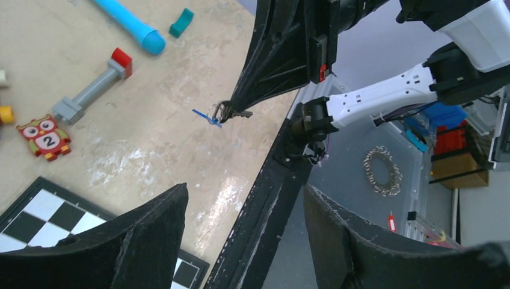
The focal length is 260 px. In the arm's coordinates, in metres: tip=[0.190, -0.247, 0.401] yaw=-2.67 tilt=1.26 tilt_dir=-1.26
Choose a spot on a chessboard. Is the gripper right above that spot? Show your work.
Chessboard: at (50, 214)
Where the gripper would land: (157, 230)
Gap right in the image ≈ -0.162 m
Gap up in the image ≈ 0.017 m
Image right, in the arm's axes = (cos(yaw), sin(yaw)) = (cos(-2.67), sin(-2.67)) = (-0.891, -0.454)
Image up, in the arm's axes = (-sin(yaw), cos(yaw)) = (0.454, -0.891)
Move = gap right × image right + gap up × image up = -0.162 × (-0.891, -0.454) + 0.017 × (0.454, -0.891) = (0.152, 0.058) m
New position = tip + move = (0.190, -0.247) + (0.152, 0.058) = (0.342, -0.189) m
Length of the move = √(0.152² + 0.058²) = 0.163 m
Lined up (within 0.02 m)? 0.163 ≥ 0.02, so no
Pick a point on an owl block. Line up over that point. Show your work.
Owl block: at (48, 138)
Where the gripper would land: (157, 230)
Gap right in the image ≈ -0.193 m
Gap up in the image ≈ 0.135 m
Image right, in the arm's axes = (cos(yaw), sin(yaw)) = (cos(-2.67), sin(-2.67)) = (-0.891, -0.454)
Image up, in the arm's axes = (-sin(yaw), cos(yaw)) = (0.454, -0.891)
Move = gap right × image right + gap up × image up = -0.193 × (-0.891, -0.454) + 0.135 × (0.454, -0.891) = (0.233, -0.033) m
New position = tip + move = (0.190, -0.247) + (0.233, -0.033) = (0.423, -0.280) m
Length of the move = √(0.233² + (-0.033)²) = 0.235 m
Lined up already (within 0.02 m)? 0.235 ≥ 0.02, so no
